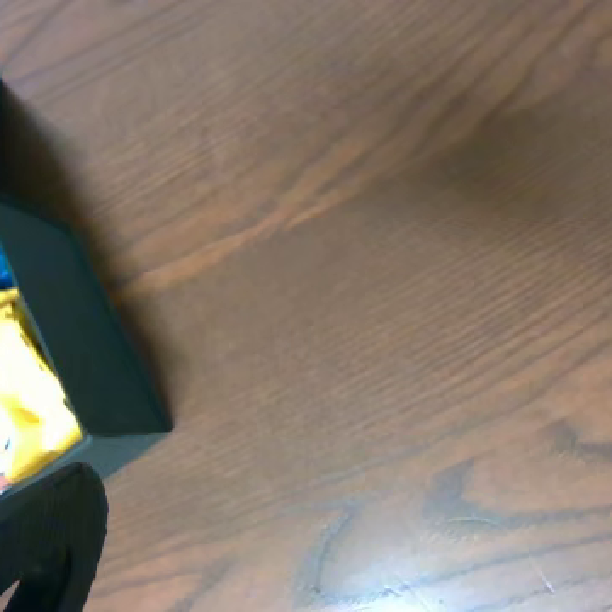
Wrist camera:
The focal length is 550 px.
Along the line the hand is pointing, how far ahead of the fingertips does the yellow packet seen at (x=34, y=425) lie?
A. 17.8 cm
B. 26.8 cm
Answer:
A
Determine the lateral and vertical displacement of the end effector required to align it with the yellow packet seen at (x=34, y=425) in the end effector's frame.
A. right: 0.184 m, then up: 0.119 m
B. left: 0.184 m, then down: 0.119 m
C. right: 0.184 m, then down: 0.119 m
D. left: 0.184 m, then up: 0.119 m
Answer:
B
